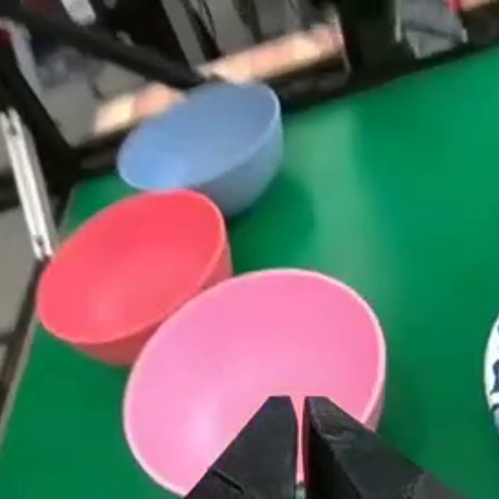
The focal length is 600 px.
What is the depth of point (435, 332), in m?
0.392
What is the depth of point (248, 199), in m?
0.528
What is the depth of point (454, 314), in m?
0.395
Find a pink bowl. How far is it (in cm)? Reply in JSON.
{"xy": [277, 336], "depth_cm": 40.5}
